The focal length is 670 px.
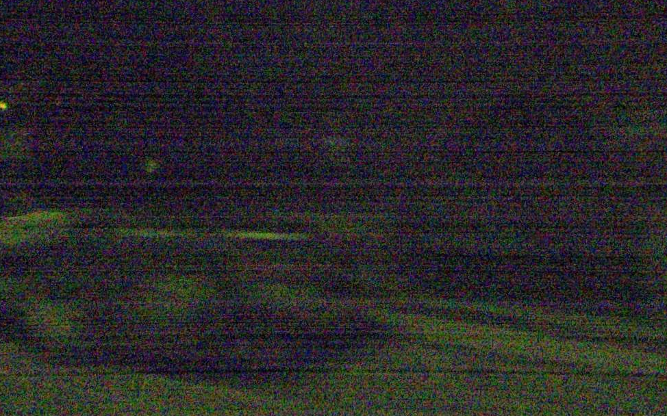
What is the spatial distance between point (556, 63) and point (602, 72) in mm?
870

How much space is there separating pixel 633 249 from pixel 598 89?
292 cm

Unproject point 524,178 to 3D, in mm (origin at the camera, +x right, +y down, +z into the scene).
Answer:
(3837, -572, 13562)

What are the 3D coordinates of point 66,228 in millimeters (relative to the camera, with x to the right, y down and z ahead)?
(-2479, 181, 6217)

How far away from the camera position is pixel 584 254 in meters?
12.9

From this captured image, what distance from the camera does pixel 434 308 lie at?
351 inches

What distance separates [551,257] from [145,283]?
940 cm

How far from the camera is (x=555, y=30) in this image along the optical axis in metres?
13.0

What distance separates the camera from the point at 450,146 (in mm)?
14327

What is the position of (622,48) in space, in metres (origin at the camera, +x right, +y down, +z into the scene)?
(5.34, -2.84, 12.39)

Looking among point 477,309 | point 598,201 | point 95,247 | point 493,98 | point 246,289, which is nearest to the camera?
point 246,289

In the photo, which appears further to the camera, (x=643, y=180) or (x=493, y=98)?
(x=493, y=98)

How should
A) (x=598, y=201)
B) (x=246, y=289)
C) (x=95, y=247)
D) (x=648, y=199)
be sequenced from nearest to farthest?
(x=246, y=289)
(x=95, y=247)
(x=648, y=199)
(x=598, y=201)

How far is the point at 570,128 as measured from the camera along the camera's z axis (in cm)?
1313

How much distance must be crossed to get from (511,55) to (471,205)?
3055 millimetres

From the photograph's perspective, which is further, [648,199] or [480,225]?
[480,225]

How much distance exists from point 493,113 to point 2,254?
9.71 meters

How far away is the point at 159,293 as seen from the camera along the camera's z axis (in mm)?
5666

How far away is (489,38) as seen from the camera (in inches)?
537

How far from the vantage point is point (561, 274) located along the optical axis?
35.8 ft

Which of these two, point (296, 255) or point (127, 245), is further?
point (127, 245)

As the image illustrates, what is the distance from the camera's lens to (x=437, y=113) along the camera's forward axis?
14.3m

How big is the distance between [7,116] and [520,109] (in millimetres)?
9415
